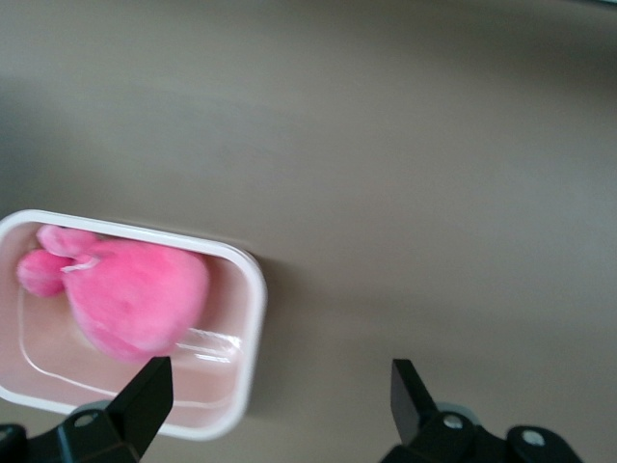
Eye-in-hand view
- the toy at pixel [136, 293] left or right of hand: left
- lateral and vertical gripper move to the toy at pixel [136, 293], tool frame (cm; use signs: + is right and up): -20.0, -4.8
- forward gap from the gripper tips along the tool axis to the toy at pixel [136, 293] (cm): 28.9
